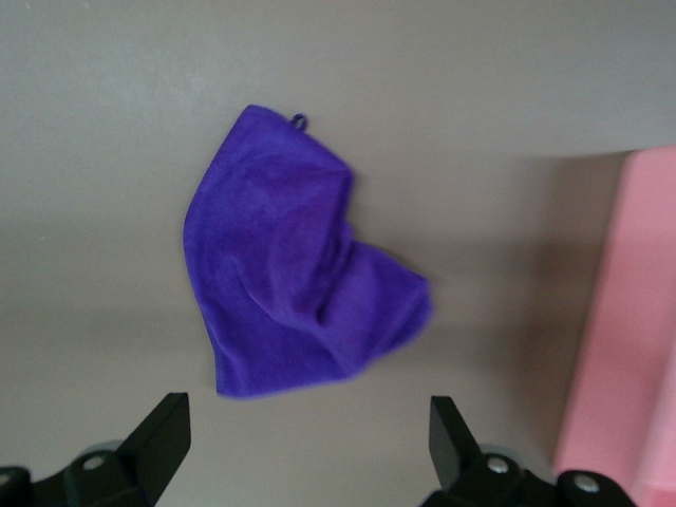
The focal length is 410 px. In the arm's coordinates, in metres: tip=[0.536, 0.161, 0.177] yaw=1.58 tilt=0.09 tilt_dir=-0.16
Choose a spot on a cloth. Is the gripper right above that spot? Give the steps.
Cloth: pixel (301, 301)
Going straight down, the gripper lands at: (325, 303)
Error right in the picture: about -0.016 m
Error up in the picture: about 0.005 m
Picture right, in the arm's axes = (cos(yaw), sin(yaw)) = (cos(1.58), sin(1.58)) = (-0.009, 1.000)
Picture up, in the arm's axes = (-sin(yaw), cos(yaw)) = (-1.000, -0.009)
Move = error right * picture right + error up * picture up = -0.016 * (-0.009, 1.000) + 0.005 * (-1.000, -0.009) = (-0.005, -0.016) m
Goal = tip + move = (0.536, 0.161) + (-0.005, -0.016) = (0.531, 0.145) m
Distance to move = sqrt((-0.005)^2 + (-0.016)^2) = 0.017 m
Lined up (within 0.02 m)? 0.017 < 0.02, so yes
